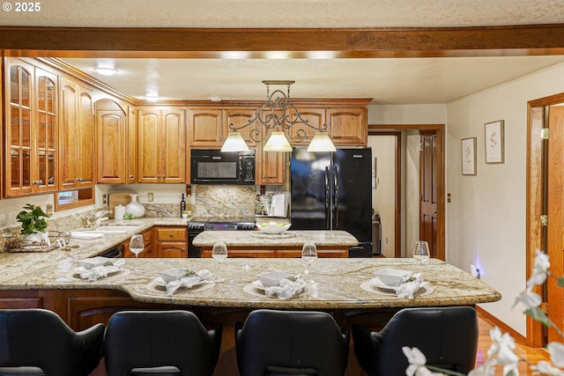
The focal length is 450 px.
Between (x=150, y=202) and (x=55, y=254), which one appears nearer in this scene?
(x=55, y=254)

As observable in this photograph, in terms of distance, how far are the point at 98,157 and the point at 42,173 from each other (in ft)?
5.06

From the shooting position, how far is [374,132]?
6637mm

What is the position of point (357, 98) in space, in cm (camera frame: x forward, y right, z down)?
(529, 88, -105)

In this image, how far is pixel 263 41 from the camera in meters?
2.54

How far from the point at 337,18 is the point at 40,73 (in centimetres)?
229

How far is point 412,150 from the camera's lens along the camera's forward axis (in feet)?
23.9

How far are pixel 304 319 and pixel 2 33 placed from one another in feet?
7.44

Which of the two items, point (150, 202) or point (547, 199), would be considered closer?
point (547, 199)

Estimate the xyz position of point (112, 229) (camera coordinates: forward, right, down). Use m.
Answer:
(4.68, -1.75, 0.43)

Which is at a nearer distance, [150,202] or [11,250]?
[11,250]

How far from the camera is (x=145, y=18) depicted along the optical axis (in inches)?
93.8

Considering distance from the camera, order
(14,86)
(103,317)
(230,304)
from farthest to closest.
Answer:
(14,86), (103,317), (230,304)

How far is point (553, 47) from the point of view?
2.48m

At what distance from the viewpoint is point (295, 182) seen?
5117 mm

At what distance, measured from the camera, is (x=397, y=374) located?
189 centimetres

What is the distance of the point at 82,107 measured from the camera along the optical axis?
4.16 meters

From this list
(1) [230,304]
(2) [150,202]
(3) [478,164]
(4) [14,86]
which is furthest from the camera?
(2) [150,202]

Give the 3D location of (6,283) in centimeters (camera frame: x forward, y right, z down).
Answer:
(243, -147, 51)

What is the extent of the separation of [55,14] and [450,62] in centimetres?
279

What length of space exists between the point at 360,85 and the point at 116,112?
2.71 m

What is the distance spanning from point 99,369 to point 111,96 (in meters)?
3.21

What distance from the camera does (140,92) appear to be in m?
4.90
